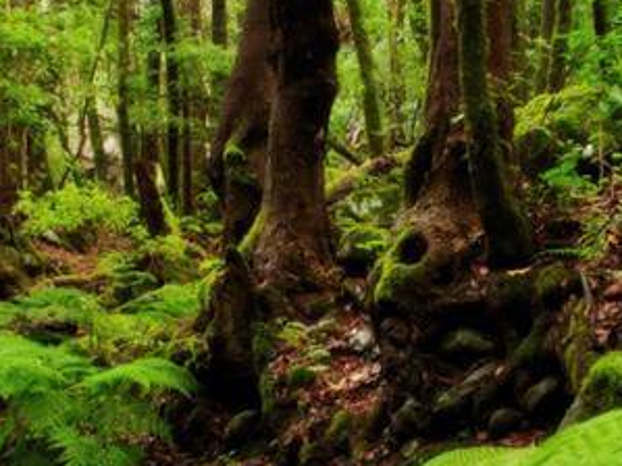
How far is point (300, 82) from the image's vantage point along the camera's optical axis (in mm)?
10241

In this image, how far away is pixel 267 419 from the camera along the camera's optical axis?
28.9 feet

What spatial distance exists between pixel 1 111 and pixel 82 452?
29.0 ft

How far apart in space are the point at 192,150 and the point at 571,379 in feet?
55.1

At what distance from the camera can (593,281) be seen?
22.4 feet

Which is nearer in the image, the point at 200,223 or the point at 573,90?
the point at 573,90

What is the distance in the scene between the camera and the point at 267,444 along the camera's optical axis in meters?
8.67

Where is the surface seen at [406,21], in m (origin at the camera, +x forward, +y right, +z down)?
(19.61, 1.86, -4.02)

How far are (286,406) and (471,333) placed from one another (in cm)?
200

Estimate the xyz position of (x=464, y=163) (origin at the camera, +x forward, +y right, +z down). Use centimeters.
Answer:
(813, 125, -55)

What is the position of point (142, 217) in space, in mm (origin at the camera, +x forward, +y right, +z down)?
(17030, -2805, -239)

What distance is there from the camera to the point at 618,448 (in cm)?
240

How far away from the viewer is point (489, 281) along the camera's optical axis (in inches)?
294

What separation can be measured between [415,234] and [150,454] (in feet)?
10.6

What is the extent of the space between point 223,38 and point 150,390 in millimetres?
12445

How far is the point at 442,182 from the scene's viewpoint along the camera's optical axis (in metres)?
8.30

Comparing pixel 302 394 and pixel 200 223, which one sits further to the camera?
pixel 200 223

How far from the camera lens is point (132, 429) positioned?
826 cm

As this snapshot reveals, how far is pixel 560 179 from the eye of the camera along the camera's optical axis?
7958 mm

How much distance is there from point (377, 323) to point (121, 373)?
211 centimetres
